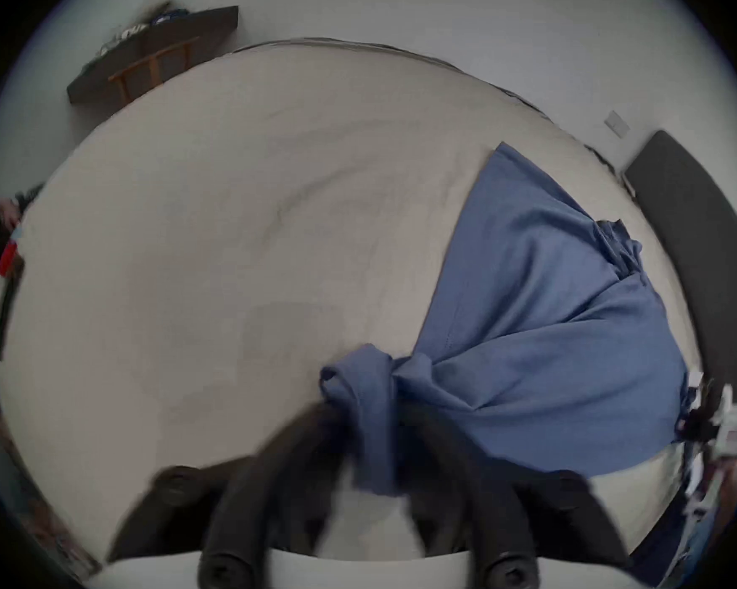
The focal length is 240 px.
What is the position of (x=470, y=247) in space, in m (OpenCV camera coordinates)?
(0.077, -0.036, 0.168)

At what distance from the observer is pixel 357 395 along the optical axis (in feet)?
0.361

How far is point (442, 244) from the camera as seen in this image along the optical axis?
0.539 ft

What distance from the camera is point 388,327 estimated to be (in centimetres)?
13.1

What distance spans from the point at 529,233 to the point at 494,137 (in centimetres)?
22.1

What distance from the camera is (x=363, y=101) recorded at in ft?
0.868

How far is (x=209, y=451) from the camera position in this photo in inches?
3.39

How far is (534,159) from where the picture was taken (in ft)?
1.002

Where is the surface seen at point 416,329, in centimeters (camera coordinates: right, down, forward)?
(2.7, 2.0, 13.3)

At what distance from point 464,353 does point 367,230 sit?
10.3 cm

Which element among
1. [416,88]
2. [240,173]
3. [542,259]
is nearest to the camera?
[240,173]

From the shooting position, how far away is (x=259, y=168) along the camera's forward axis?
0.169m

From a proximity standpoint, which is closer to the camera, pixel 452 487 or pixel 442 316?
pixel 452 487

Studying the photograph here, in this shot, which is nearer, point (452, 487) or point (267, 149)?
point (452, 487)

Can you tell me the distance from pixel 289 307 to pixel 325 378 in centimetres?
4.3

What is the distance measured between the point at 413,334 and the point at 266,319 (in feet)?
0.266

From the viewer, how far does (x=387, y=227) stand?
0.161 meters

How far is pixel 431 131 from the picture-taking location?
0.252 meters

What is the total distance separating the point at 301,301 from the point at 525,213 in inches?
9.55

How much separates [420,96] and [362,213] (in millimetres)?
354

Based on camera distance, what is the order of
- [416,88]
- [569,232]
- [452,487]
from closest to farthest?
1. [452,487]
2. [569,232]
3. [416,88]

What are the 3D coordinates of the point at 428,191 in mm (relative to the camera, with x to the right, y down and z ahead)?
(51, -88, 189)
